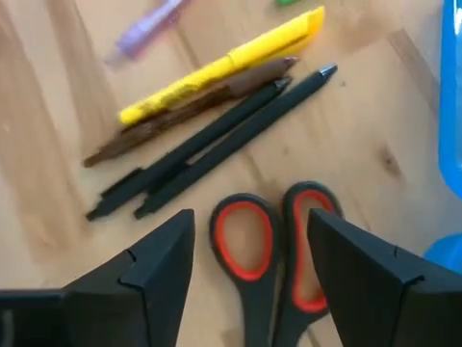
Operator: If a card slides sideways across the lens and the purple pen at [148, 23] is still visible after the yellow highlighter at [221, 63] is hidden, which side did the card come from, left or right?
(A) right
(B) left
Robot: A
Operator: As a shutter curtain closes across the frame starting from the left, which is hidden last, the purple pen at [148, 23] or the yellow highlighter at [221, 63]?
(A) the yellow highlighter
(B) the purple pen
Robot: A
